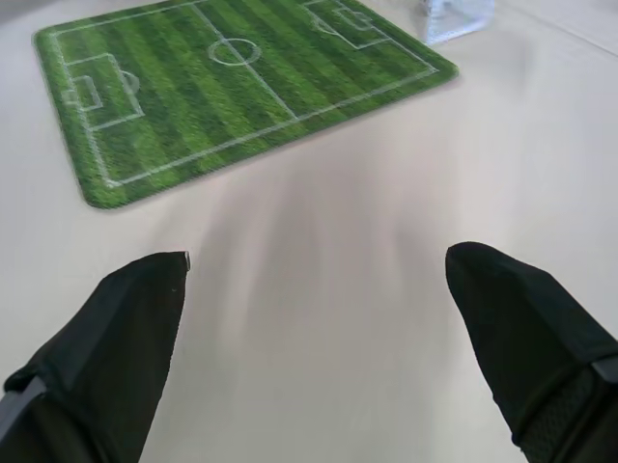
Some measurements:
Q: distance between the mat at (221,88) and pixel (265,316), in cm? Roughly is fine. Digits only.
14
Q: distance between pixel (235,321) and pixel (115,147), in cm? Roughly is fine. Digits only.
11
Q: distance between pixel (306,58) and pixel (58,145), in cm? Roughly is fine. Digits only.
15
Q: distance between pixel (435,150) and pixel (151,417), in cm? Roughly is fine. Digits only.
17
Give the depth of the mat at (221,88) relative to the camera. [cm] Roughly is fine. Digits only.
22
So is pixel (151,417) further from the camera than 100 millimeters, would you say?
No.
